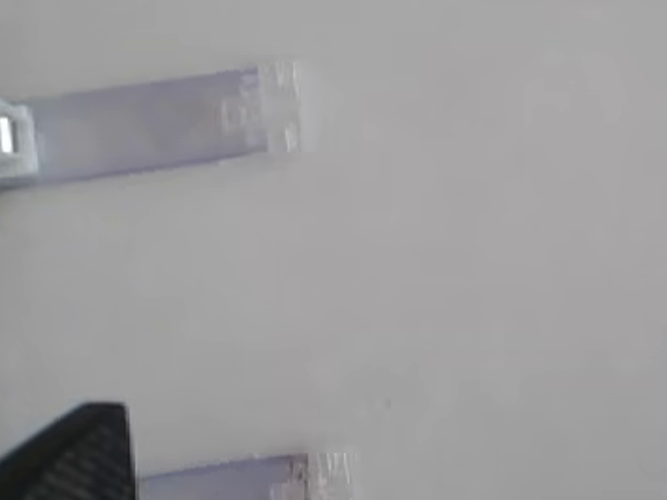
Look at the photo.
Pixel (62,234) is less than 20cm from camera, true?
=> No
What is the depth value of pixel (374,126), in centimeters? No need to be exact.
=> 36cm
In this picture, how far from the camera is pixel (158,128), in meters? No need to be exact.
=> 0.37m
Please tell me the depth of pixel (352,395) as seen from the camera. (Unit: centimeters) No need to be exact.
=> 35cm
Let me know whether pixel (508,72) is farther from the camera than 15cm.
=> Yes
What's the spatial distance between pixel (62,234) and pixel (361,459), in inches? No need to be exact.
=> 6in
